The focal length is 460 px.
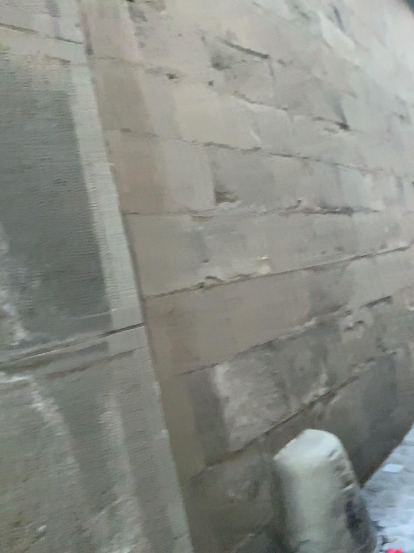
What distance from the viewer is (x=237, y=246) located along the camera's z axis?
1.95 m

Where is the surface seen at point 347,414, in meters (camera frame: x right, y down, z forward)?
(0.72, 0.73, 2.32)

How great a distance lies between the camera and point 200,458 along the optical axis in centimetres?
160

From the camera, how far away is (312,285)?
7.61 ft

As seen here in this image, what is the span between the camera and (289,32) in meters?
2.67

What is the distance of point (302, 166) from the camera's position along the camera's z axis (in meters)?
2.47

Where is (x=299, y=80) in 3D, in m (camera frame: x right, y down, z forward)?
(0.55, -1.11, 2.65)

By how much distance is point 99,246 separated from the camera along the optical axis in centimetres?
133

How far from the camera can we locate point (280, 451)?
190 centimetres

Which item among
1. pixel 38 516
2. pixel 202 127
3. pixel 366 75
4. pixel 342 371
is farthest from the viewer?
pixel 366 75

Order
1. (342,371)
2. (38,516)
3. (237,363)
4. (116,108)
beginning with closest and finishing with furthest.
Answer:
(38,516) < (116,108) < (237,363) < (342,371)

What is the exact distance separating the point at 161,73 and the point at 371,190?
1828mm

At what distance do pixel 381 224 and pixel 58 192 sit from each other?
2.49 m

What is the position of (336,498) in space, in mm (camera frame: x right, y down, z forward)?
(514, 900, 1801)

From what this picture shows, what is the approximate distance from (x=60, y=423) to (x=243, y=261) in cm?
105

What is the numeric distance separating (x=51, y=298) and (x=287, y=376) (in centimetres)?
119

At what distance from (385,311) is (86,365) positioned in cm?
221

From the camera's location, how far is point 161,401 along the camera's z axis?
1396 millimetres

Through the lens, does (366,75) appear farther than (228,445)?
Yes

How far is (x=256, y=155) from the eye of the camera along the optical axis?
2189 mm

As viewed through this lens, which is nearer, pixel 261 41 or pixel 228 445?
pixel 228 445

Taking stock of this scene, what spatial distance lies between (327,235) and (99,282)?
5.18 feet

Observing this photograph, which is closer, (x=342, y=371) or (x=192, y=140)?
(x=192, y=140)
